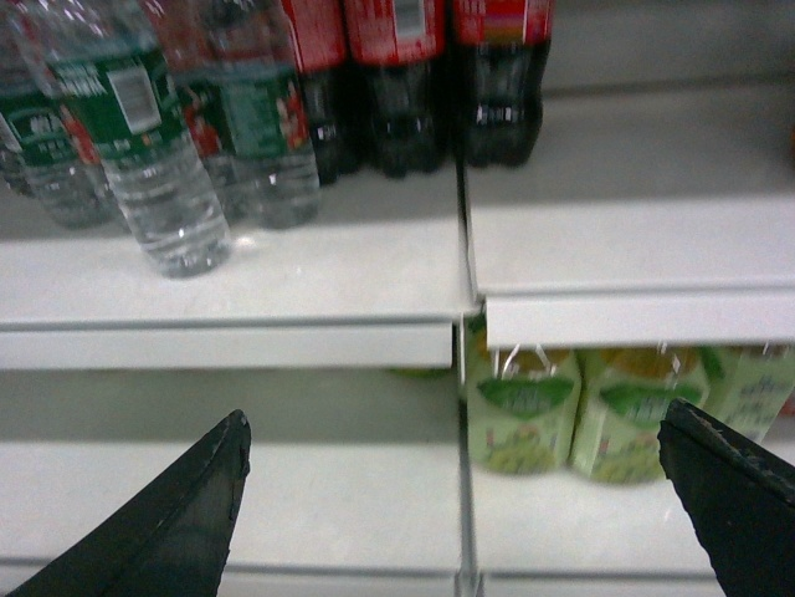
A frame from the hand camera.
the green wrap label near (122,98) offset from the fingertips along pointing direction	22.3 centimeters
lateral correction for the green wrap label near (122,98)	left
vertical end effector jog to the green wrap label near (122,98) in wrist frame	up by 3.3 centimeters
